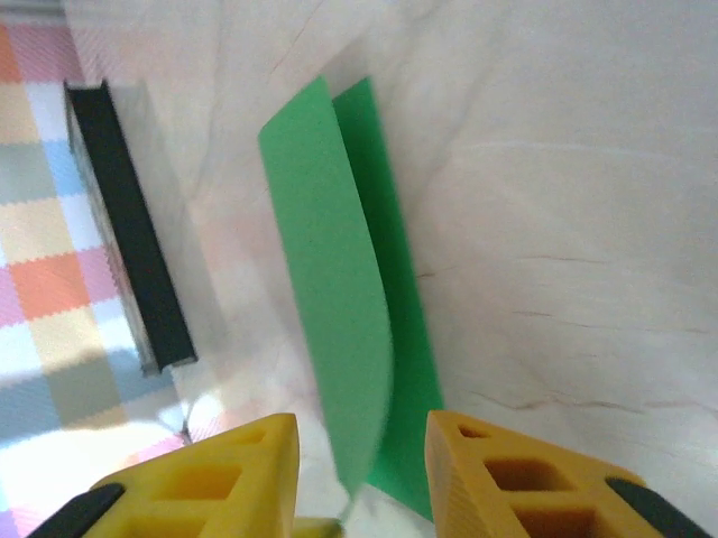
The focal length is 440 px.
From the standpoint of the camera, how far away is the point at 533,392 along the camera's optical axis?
13.5 centimetres

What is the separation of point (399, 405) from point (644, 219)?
12.8cm

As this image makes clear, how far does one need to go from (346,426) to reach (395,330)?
66mm

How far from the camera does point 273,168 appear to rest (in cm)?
21.5

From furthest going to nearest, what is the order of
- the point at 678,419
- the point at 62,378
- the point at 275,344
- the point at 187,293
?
the point at 62,378
the point at 187,293
the point at 275,344
the point at 678,419

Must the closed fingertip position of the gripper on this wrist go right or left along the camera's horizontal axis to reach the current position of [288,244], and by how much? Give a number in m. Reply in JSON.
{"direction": "left", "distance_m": 0.034}

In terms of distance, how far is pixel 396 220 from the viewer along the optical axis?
165mm

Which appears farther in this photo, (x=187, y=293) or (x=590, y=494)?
(x=187, y=293)

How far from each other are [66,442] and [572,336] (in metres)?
0.798

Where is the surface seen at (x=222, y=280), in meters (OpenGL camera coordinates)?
(-0.106, -0.008, -0.354)

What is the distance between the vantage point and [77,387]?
69.0cm

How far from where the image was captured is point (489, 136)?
0.124 m

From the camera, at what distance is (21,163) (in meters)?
0.655

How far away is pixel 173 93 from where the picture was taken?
0.333 meters

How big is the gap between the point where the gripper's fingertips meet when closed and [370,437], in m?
0.116

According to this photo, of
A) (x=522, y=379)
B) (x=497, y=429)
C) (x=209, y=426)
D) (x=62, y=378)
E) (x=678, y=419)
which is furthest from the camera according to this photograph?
(x=62, y=378)

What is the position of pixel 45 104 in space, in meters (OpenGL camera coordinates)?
(-0.476, 0.256, -0.674)

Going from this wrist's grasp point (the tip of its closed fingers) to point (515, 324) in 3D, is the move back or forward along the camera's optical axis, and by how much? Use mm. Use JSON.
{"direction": "forward", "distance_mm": 41}

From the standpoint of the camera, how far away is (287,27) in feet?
0.622

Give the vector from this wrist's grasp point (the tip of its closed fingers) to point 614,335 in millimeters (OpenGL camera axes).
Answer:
(64, 19, -17)

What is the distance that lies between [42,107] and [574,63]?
805mm

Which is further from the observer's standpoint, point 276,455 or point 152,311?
point 152,311

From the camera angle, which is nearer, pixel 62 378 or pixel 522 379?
pixel 522 379

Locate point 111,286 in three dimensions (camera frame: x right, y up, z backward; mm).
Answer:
(-398, -26, -719)

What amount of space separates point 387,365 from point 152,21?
1.061ft

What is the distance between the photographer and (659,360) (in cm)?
10.3

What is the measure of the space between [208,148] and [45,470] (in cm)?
64.9
